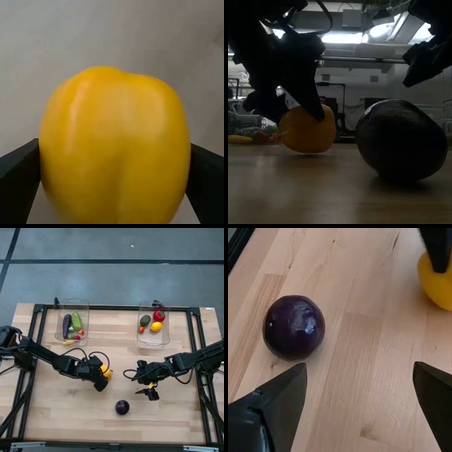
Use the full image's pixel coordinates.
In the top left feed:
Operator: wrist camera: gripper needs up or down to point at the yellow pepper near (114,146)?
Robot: up
